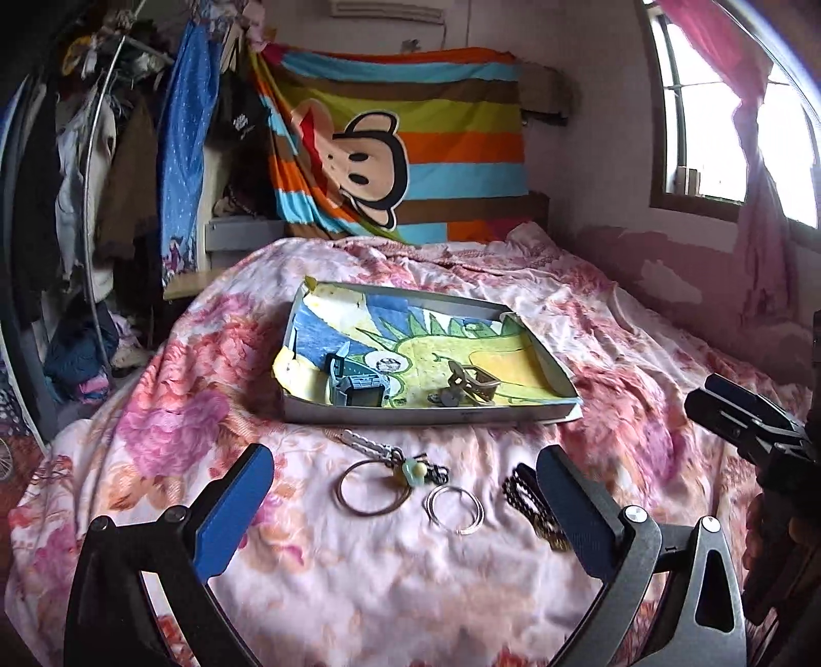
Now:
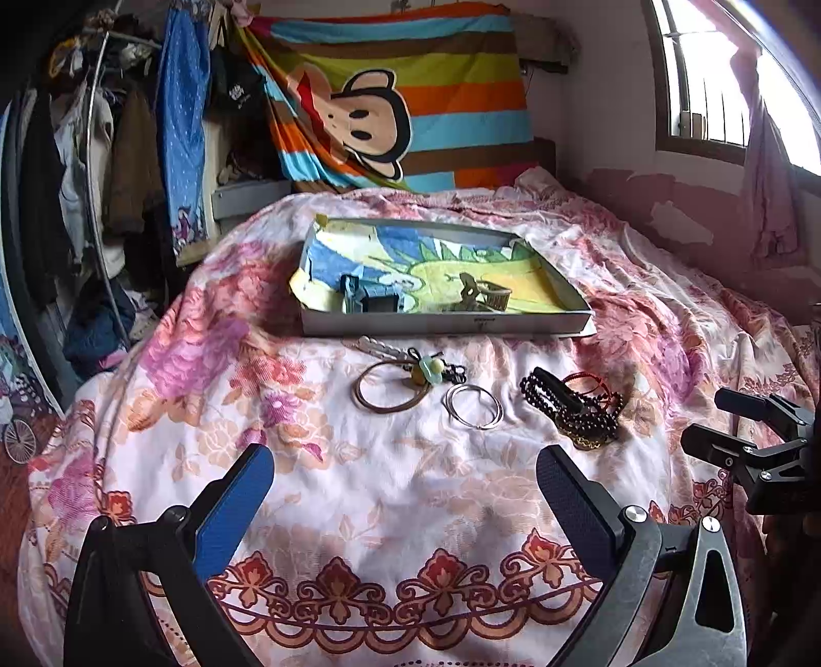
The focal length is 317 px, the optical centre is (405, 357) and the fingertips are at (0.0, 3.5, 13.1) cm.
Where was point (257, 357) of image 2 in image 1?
[238, 447]
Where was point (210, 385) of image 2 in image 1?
[189, 470]
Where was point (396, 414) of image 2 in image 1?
[376, 519]
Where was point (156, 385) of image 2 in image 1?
[135, 460]
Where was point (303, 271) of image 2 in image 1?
[286, 347]
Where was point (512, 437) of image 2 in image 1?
[491, 545]
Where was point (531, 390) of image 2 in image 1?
[512, 490]
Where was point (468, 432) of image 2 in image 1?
[447, 537]
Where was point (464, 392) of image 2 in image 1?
[445, 494]
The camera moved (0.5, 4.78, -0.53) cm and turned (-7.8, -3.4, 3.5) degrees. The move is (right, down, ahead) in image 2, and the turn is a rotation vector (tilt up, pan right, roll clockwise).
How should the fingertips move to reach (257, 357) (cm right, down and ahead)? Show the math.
Same point in image 1: (238, 447)
Lens distortion: too large to triangulate
Depth by eye ~ 23.9 cm
Right of the camera ~ -12.1 cm
Down from the camera ~ 0.0 cm
Offset = (right, down, depth) - fingertips = (-12.1, 0.0, 23.9) - (0.0, 3.5, 13.1) = (-12.1, -3.5, 10.8) cm
Between the fingers? no
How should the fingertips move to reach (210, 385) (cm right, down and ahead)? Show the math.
Same point in image 1: (189, 470)
Lens distortion: too large to triangulate
Depth by eye ~ 22.0 cm
Right of the camera ~ -15.8 cm
Down from the camera ~ 2.2 cm
Offset = (right, down, depth) - fingertips = (-15.8, 2.2, 22.0) - (0.0, 3.5, 13.1) = (-15.8, -1.3, 8.9) cm
Between the fingers? no
